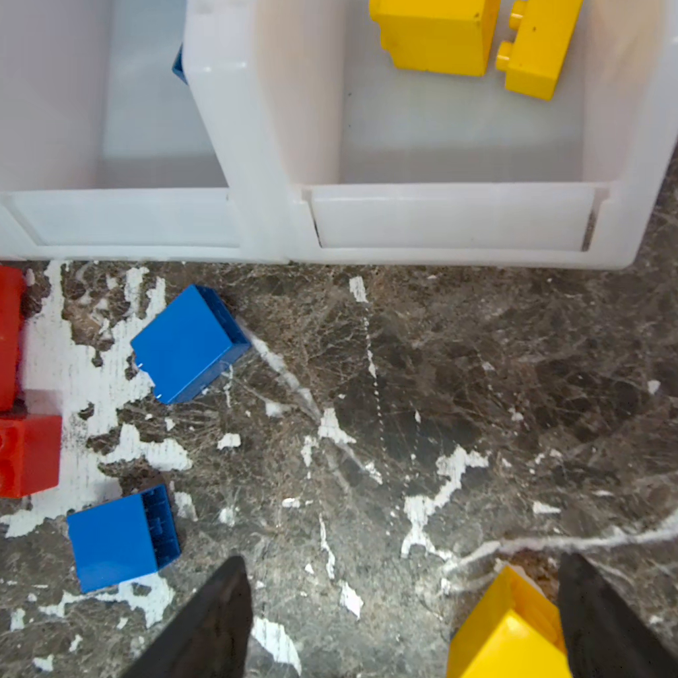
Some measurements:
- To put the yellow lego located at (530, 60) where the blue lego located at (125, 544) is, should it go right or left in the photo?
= left
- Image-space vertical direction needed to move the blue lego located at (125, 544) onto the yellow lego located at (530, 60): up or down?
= up
